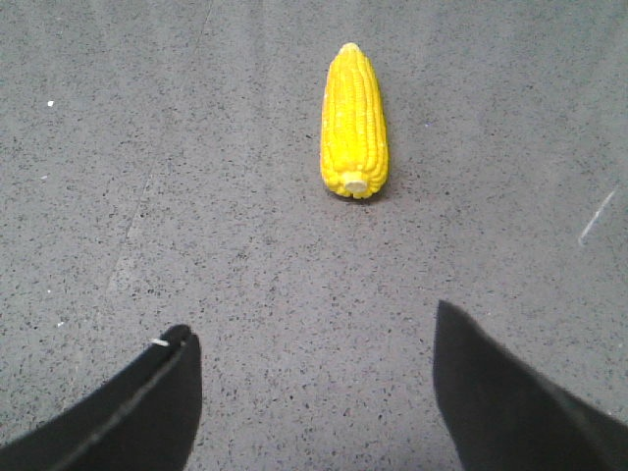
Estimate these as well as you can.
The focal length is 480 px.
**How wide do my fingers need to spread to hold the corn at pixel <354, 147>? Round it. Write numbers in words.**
five centimetres

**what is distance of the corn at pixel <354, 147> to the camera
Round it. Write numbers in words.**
thirty-five centimetres

